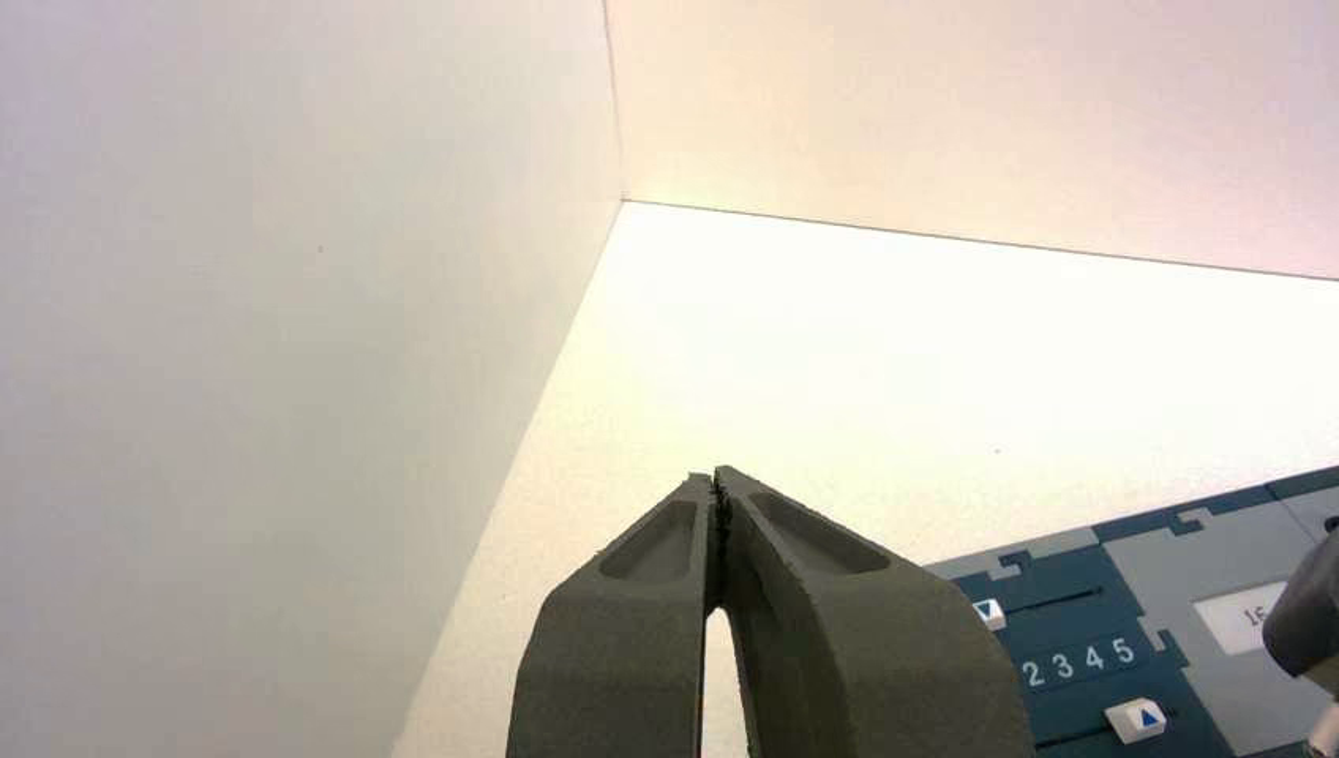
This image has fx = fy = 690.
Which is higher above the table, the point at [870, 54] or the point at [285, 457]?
The point at [285, 457].

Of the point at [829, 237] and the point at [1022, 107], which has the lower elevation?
The point at [829, 237].

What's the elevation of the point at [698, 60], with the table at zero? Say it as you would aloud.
Fourteen centimetres.

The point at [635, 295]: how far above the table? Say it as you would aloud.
Zero centimetres.

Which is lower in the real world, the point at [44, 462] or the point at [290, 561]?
The point at [290, 561].

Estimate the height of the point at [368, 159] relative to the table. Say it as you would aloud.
Twenty-five centimetres.

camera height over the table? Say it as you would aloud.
Forty-two centimetres.

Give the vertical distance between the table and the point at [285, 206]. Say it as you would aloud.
Twenty-seven centimetres.

